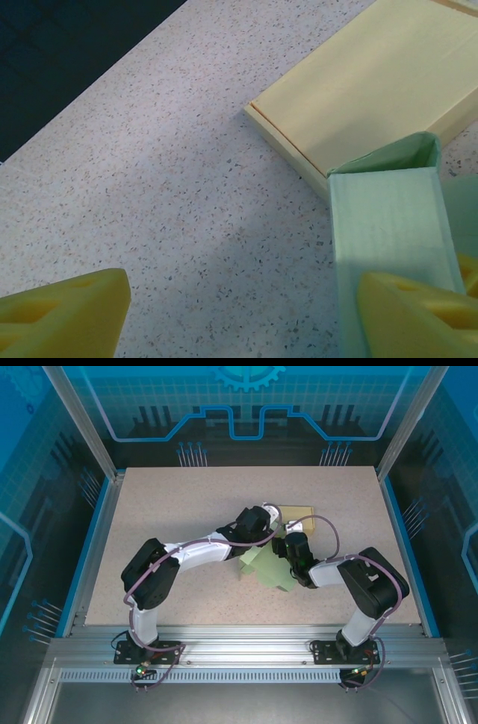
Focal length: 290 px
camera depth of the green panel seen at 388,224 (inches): 3.9
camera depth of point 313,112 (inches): 7.9
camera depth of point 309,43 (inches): 11.1
